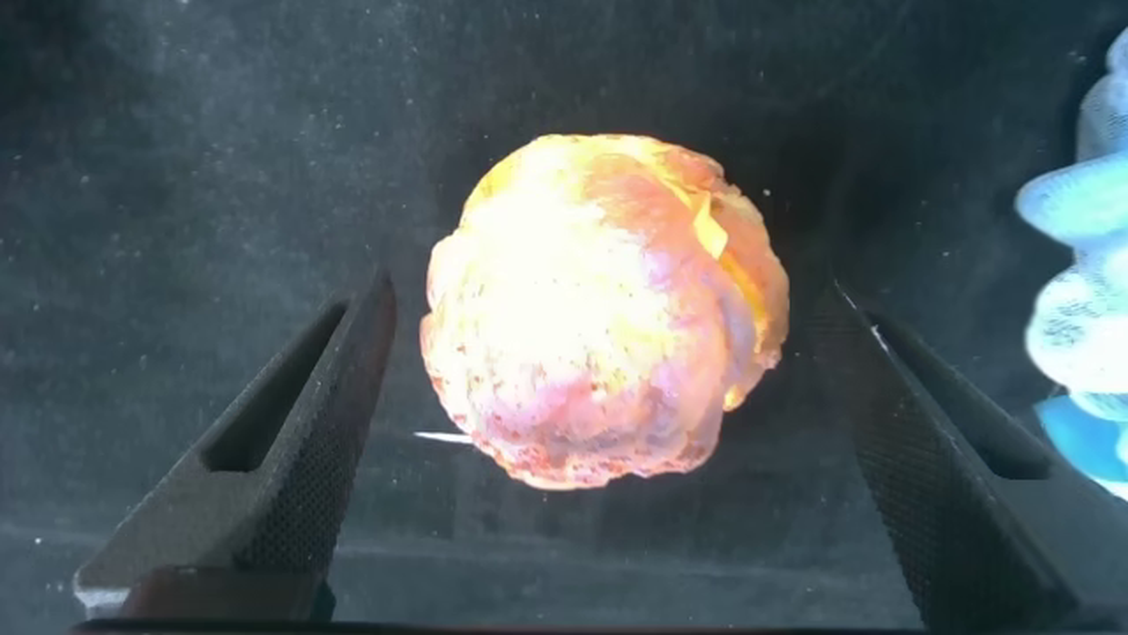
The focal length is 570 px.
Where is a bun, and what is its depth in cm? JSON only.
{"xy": [600, 309], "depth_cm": 9.0}
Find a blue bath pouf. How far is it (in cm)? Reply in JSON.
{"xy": [1091, 302], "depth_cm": 10.8}
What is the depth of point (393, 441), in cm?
17.9
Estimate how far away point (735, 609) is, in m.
0.235
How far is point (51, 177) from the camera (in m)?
0.129
